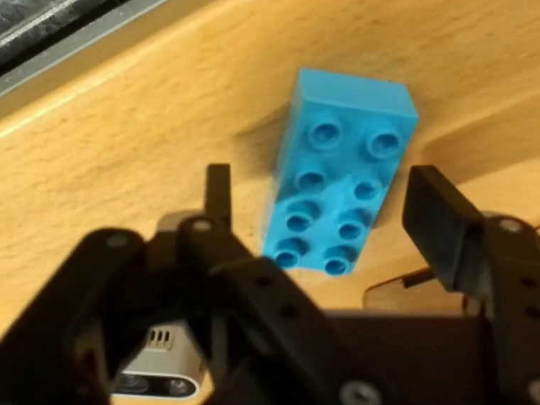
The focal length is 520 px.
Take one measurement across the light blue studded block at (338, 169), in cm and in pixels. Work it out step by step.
True span: about 6.8 cm
Edge pixels: (313, 270), (363, 77)
Apparent span = sqrt((363 - 313)^2 + (270 - 77)^2) = 199 px
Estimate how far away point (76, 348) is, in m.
0.085
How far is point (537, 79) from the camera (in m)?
0.159
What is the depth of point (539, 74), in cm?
15.8
